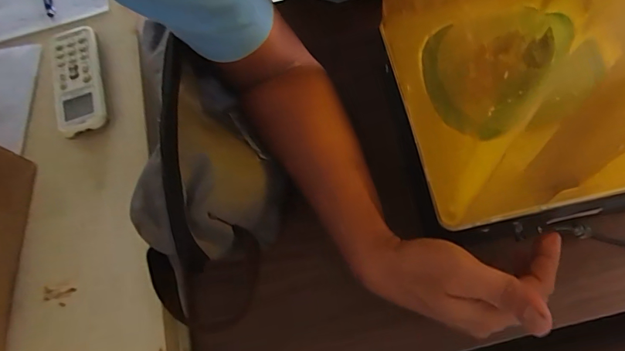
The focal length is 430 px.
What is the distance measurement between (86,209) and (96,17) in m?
0.237

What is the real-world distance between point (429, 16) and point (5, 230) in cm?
44.3

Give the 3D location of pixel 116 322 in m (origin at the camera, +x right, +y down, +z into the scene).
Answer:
(-0.180, 0.136, 0.432)

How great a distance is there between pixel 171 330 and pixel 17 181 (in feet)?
0.710

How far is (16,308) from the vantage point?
1.426 ft

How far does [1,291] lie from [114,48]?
27.6 centimetres

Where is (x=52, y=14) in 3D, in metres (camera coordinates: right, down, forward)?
(-0.307, -0.194, 0.549)

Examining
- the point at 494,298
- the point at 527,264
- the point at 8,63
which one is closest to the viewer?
the point at 494,298

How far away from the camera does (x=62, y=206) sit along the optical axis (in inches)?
18.69

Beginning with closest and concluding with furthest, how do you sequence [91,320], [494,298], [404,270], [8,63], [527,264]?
[494,298]
[404,270]
[527,264]
[91,320]
[8,63]

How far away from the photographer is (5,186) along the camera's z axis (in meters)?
0.448

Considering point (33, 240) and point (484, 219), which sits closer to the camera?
point (484, 219)

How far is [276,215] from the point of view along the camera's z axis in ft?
1.439

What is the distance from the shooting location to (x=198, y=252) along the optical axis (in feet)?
1.239

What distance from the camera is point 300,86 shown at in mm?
424

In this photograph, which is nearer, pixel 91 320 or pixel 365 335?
pixel 91 320

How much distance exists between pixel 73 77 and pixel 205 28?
22.5 cm

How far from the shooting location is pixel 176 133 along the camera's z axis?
0.351 metres

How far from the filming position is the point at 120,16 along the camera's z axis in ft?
1.752

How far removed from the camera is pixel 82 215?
469 mm

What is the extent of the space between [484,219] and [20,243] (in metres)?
0.436

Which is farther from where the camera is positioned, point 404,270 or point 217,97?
point 217,97

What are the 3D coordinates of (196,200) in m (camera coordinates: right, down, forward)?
(-0.089, 0.019, 0.354)
